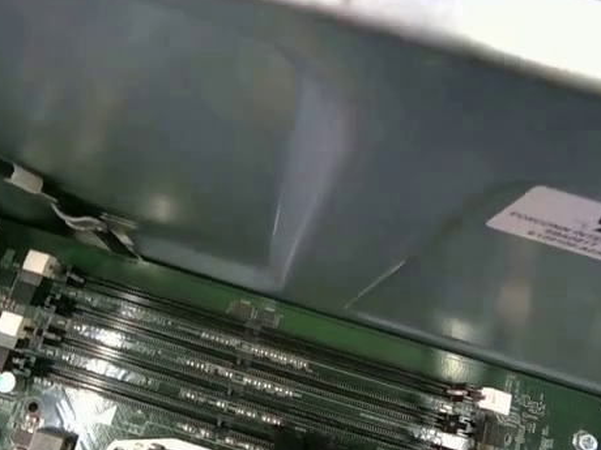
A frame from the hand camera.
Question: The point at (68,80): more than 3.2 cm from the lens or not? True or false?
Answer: true

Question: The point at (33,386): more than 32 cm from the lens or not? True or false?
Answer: false

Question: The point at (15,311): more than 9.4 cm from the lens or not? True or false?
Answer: true

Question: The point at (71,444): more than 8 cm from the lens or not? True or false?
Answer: true

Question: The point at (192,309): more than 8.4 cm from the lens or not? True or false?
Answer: true

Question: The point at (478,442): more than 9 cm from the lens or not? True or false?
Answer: true

